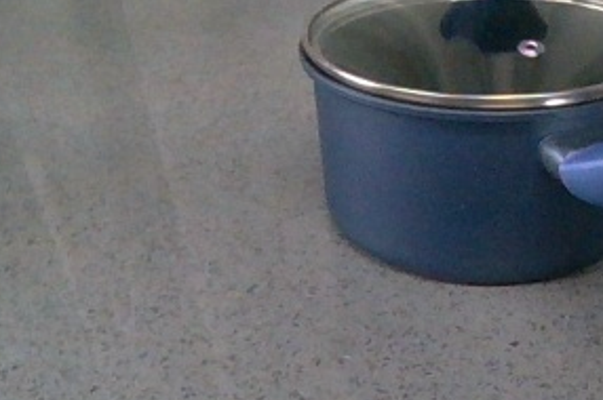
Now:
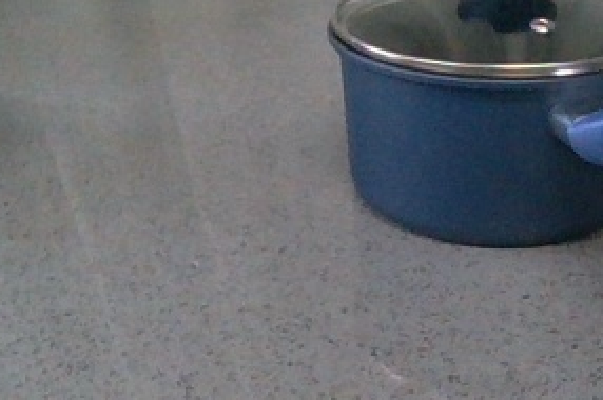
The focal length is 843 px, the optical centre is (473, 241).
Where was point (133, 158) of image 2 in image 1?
[95, 181]
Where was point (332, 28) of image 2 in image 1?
[303, 49]
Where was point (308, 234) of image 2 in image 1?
[280, 271]
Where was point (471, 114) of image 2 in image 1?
[454, 147]
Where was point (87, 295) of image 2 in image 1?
[38, 345]
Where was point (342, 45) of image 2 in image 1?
[314, 69]
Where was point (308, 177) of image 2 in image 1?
[282, 203]
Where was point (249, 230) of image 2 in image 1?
[217, 266]
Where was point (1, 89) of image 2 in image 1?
out of view
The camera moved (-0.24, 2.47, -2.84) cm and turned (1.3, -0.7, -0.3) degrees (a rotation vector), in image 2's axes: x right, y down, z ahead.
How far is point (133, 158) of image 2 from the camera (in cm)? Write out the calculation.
Same point in image 1: (95, 181)
Lens distortion: small
Corrected for the turn = (95, 181) rotated by (-1.3, 0.7, 0.3) degrees = (108, 199)
Parallax in y = 199 − 158 = 41 px
Pixels from centre = 199 − 241 = -42 px
Depth = (focal length × move down − pixels from centre × move ahead) / parallax = (843 × 2.47 − (-42) × (-2.84)) / 41 = (2082.21 − 119.28) / 41 = 1962.93 / 41 = 47.9 cm
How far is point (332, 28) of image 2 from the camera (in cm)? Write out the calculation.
Same point in image 1: (303, 49)
Lens distortion: small
Corrected for the turn = (303, 49) rotated by (-1.3, 0.7, 0.3) degrees = (315, 69)
Parallax in y = 69 − 28 = 41 px
Pixels from centre = 69 − 241 = -172 px
Depth = (focal length × move down − pixels from centre × move ahead) / parallax = (843 × 2.47 − (-172) × (-2.84)) / 41 = (2082.21 − 488.48) / 41 = 1593.73 / 41 = 38.9 cm
